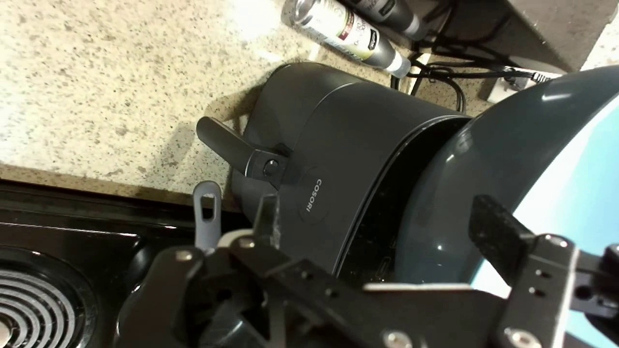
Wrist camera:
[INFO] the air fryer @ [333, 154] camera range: 14 in
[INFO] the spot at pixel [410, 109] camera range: 13 in
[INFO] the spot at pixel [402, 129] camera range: 12 in
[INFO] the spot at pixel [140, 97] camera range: 18 in
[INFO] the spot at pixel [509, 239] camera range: 5 in
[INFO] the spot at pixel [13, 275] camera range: 15 in
